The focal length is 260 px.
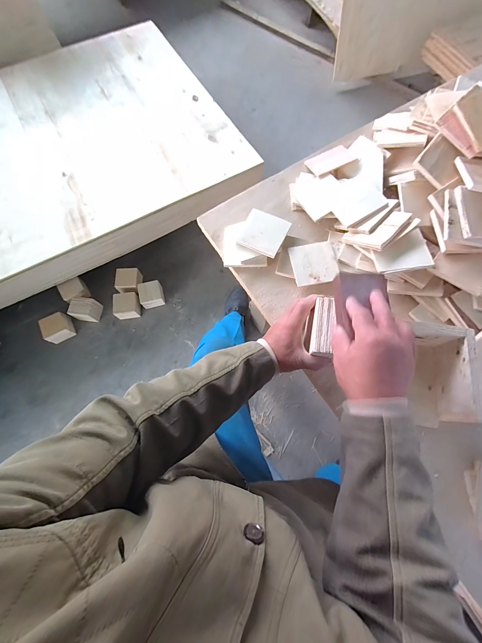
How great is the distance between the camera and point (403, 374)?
0.32 m

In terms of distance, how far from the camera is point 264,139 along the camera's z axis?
1414 mm

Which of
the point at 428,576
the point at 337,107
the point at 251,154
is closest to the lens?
the point at 428,576

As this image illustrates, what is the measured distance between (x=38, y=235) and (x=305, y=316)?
3.769 ft

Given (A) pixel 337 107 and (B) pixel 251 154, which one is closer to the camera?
(B) pixel 251 154

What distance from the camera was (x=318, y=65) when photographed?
1805mm

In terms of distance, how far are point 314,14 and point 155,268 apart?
87.33 inches

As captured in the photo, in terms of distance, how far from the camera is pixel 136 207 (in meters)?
1.13

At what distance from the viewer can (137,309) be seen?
118.7 cm

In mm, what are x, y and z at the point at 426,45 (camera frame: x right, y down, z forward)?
(1110, -1649, 1578)

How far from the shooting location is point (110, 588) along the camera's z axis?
0.15 m

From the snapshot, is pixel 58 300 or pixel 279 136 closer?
pixel 58 300

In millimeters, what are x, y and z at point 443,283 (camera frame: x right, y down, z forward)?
(394, -74, 513)

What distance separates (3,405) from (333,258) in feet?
4.54

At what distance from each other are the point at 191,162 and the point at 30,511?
1309 millimetres

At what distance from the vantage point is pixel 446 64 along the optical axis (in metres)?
1.53

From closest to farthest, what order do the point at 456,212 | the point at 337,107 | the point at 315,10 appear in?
the point at 456,212
the point at 337,107
the point at 315,10

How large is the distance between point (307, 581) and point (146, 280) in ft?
3.98

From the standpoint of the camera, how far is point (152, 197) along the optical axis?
3.757 ft

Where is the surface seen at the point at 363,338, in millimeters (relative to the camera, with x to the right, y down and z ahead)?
(154, 21, 330)

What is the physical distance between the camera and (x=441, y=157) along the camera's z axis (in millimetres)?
495

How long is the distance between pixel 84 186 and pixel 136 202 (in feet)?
0.88

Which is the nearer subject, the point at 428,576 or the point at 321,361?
the point at 428,576
